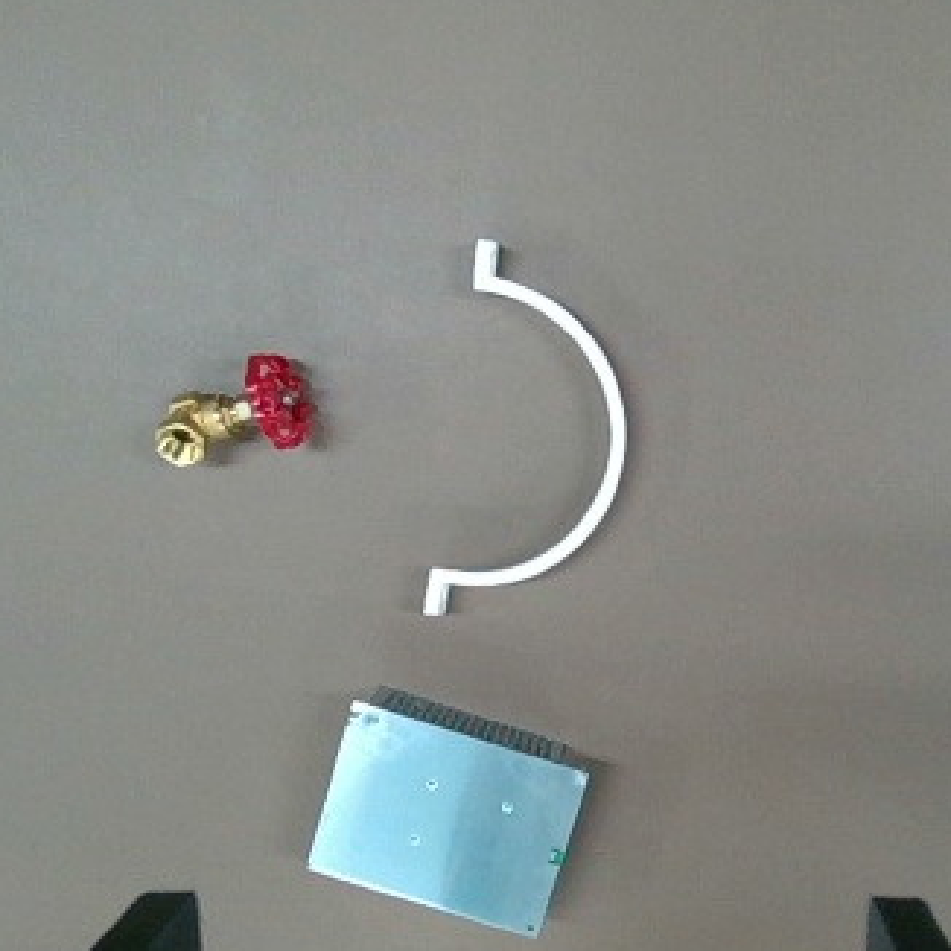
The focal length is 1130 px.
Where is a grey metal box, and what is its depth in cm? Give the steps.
Pixel: (450, 821)
Endpoints: (329, 773), (569, 847)
Size in pixels = sqrt((569 - 329)**2 + (847 - 773)**2) = 251 px
True size ~ 13.2 cm
Depth = focal length * true size / size in pixels = 1130 * 13.2 / 251 = 59.4 cm
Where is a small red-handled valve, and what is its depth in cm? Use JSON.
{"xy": [243, 412], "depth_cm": 58.3}
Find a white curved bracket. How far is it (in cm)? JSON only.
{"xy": [616, 421], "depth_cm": 58.7}
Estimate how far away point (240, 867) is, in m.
0.640
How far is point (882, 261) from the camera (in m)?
0.593
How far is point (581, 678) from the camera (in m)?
0.624
